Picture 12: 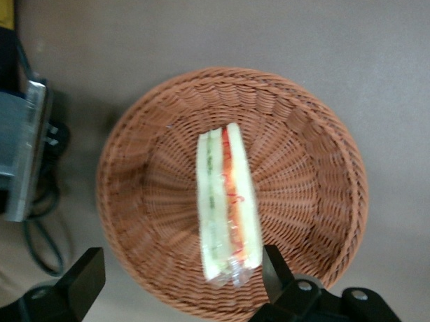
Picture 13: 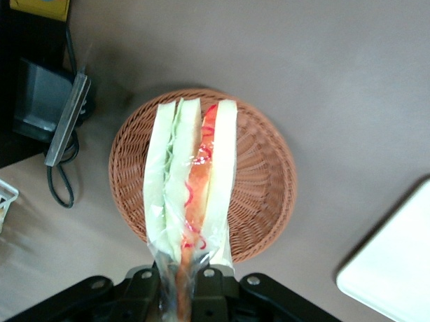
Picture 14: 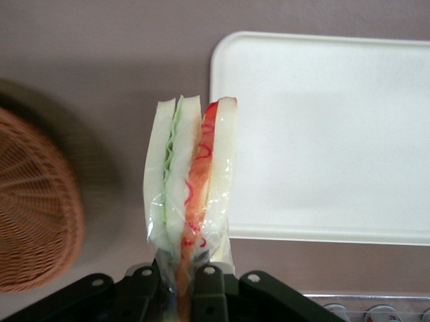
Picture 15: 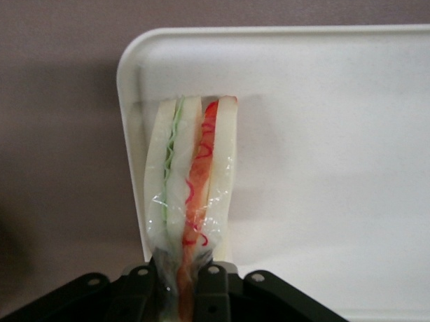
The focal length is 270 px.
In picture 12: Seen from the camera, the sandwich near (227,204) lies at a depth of 24.5 cm.
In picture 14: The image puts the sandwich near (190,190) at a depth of 13.9 cm.
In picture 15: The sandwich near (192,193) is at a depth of 14.4 cm.
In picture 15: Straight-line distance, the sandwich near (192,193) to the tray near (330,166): 11.7 cm.
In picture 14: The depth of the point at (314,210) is 37.6 cm.
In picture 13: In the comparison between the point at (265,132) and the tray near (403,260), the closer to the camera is the point at (265,132).
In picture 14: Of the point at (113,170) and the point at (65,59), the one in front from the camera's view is the point at (65,59).
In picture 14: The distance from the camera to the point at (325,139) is 33.3 cm.
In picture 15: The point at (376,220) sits 22.0 cm from the camera.
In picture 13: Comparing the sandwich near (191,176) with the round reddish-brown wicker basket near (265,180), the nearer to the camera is the sandwich.
